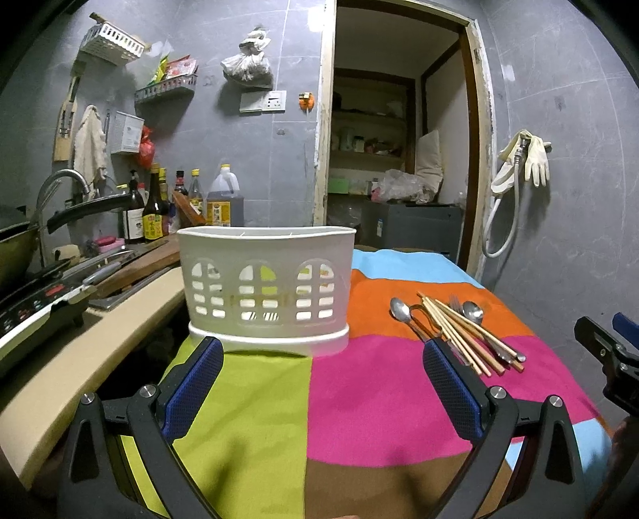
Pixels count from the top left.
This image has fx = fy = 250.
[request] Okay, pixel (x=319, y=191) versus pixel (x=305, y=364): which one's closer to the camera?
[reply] pixel (x=305, y=364)
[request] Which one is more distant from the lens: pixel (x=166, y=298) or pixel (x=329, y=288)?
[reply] pixel (x=166, y=298)
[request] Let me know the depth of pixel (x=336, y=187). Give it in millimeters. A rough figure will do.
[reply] 1939 mm
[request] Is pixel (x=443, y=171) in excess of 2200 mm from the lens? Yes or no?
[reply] no
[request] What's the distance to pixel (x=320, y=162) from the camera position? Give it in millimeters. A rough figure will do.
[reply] 821 mm
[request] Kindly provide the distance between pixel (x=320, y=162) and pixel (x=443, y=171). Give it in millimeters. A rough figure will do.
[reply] 1119 mm
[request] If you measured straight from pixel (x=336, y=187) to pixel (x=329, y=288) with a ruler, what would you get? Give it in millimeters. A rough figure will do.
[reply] 1840 mm
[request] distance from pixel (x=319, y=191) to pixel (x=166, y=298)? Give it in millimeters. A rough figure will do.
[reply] 657 mm
